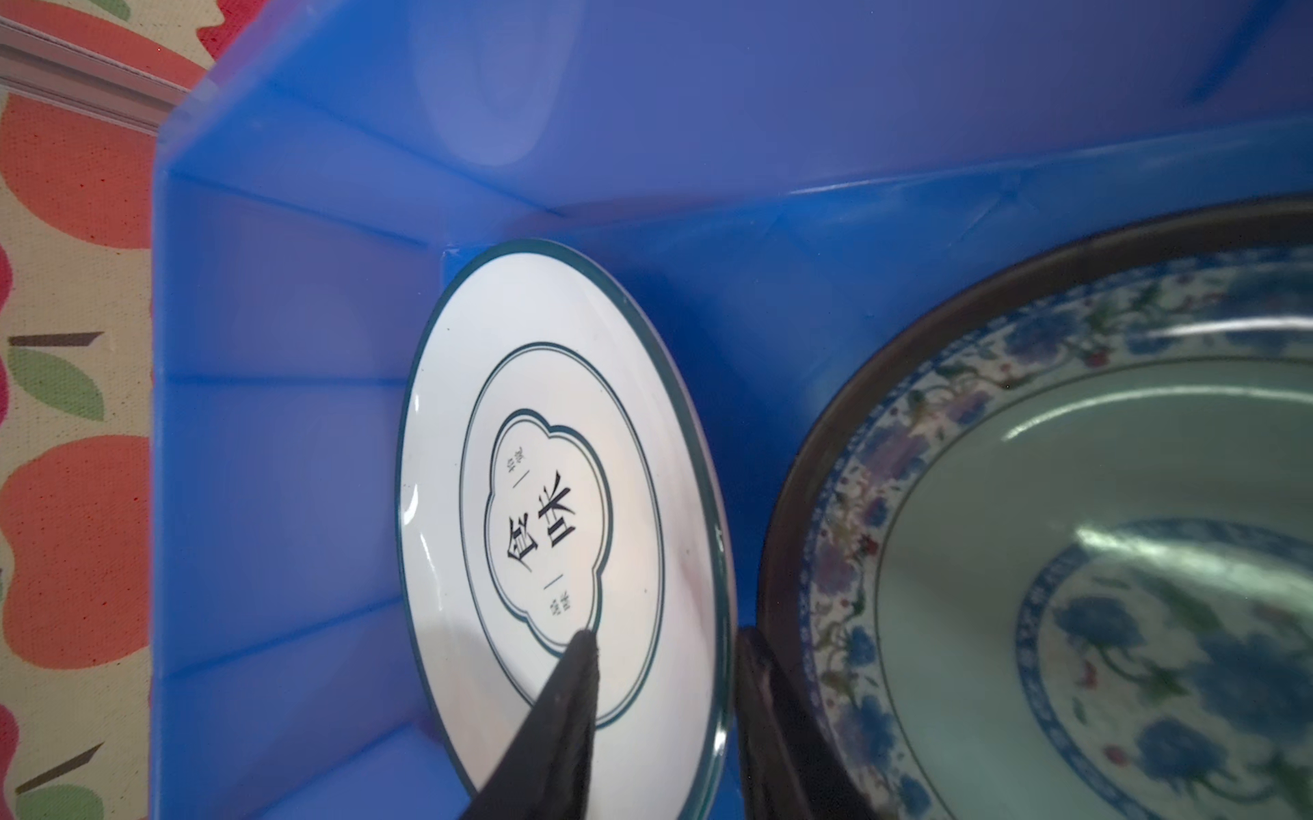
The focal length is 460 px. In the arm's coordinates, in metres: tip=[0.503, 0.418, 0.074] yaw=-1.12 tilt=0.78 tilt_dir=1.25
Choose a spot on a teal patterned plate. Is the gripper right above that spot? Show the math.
Teal patterned plate: at (1065, 568)
Spot straight below the gripper: (697, 624)
Error right in the picture ≈ 0.069 m
Error up in the picture ≈ 0.018 m
Picture right, in the arm's axes = (cos(yaw), sin(yaw)) = (cos(-1.12), sin(-1.12)) = (0.436, -0.900)
Picture up, in the arm's axes = (-sin(yaw), cos(yaw)) = (0.900, 0.436)
Move = error right · picture right + error up · picture up = 0.069 · (0.436, -0.900) + 0.018 · (0.900, 0.436) = (0.046, -0.054) m
Goal = tip + move = (0.503, 0.418) + (0.046, -0.054) = (0.549, 0.364) m
Length of the move = √(0.046² + (-0.054)²) = 0.071 m
Lined up (within 0.02 m)? 0.071 ≥ 0.02, so no
